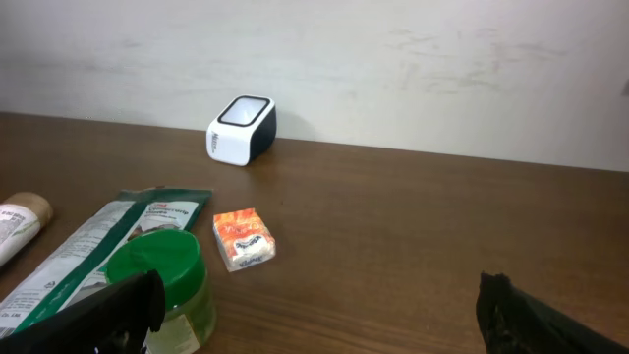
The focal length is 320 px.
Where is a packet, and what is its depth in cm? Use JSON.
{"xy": [246, 240], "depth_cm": 33.8}
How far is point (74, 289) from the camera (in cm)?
28.7
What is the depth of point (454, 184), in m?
0.498
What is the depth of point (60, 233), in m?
0.387
